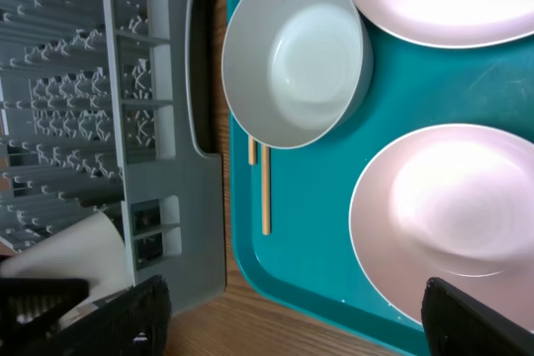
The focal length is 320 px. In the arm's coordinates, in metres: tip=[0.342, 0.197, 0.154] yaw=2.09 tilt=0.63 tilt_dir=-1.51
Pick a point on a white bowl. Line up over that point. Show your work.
White bowl: at (472, 217)
Where the gripper would land: (417, 197)
Error right in the image ≈ 0.033 m
Error up in the image ≈ -0.009 m
Image right, in the arm's axes = (cos(yaw), sin(yaw)) = (cos(2.09), sin(2.09)) = (-0.496, 0.868)
Image up, in the arm's axes = (-sin(yaw), cos(yaw)) = (-0.868, -0.496)
Move = error right × image right + error up × image up = 0.033 × (-0.496, 0.868) + (-0.009) × (-0.868, -0.496) = (-0.009, 0.033) m
Target = tip + move = (0.342, 0.197) + (-0.009, 0.033) = (0.333, 0.230) m
Distance to move = √((-0.009)² + 0.033²) = 0.034 m
Lined up already (within 0.02 m)? 0.034 ≥ 0.02, so no
